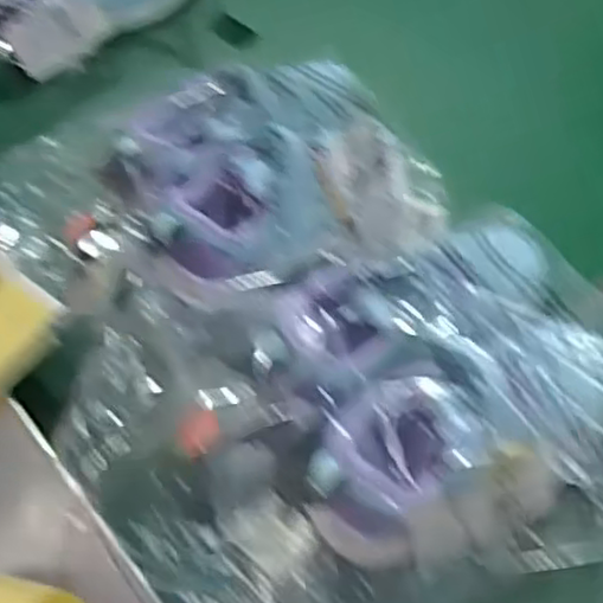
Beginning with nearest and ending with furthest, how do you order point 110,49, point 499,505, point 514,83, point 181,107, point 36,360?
1. point 499,505
2. point 36,360
3. point 181,107
4. point 110,49
5. point 514,83

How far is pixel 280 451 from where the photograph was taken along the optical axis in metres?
0.46

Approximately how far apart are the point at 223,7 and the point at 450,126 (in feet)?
0.90

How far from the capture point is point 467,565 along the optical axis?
419 mm

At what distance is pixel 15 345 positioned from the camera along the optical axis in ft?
1.53

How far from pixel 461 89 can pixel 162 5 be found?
31.8 centimetres

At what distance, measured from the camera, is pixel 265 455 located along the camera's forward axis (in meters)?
0.46

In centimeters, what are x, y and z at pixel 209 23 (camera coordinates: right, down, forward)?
(-8.3, -25.1, 72.2)

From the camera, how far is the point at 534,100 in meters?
0.81

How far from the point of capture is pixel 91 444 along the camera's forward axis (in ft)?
1.42

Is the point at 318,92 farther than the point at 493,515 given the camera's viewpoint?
Yes

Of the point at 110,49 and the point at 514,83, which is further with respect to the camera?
the point at 514,83

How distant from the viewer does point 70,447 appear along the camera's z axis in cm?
43.7

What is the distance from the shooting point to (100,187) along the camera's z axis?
0.56 metres

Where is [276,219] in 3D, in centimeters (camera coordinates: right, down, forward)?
(-1.5, -5.0, 49.9)

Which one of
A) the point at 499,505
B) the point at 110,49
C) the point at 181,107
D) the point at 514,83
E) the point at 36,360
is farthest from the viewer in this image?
the point at 514,83

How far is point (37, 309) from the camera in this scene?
1.550 ft

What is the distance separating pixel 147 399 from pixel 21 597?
109mm

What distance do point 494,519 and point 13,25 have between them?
1.697 ft

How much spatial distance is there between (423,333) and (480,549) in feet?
0.35

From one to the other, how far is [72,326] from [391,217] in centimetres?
21.6

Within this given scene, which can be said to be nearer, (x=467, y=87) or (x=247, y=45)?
(x=247, y=45)

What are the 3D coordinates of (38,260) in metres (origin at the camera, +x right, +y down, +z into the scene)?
(-0.173, -0.027, 0.530)
